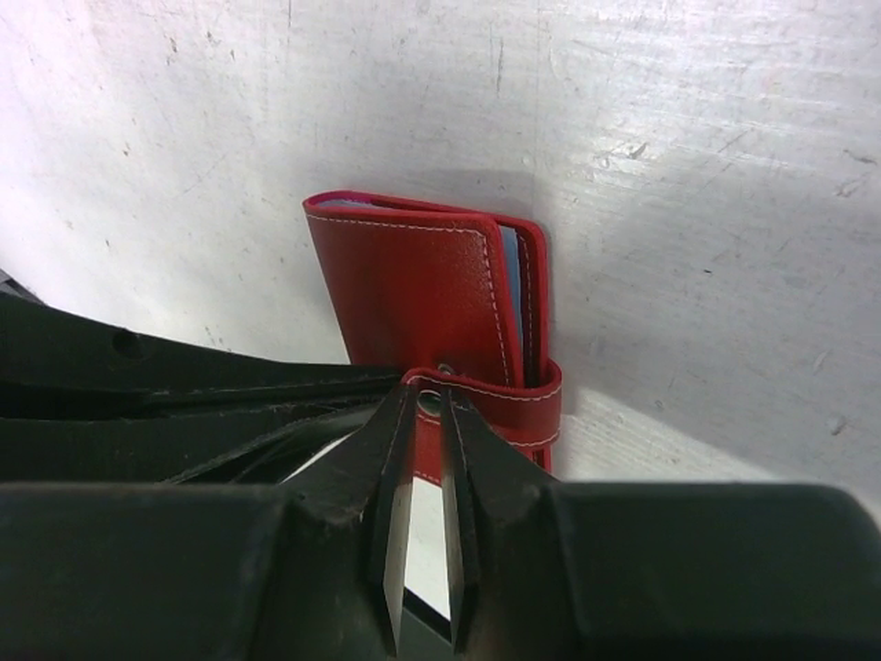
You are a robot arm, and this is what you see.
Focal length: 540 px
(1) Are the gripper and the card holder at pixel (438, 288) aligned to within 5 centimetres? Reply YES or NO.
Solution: YES
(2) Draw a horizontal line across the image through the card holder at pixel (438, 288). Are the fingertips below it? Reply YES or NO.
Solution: YES
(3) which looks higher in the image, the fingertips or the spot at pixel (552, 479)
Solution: the fingertips
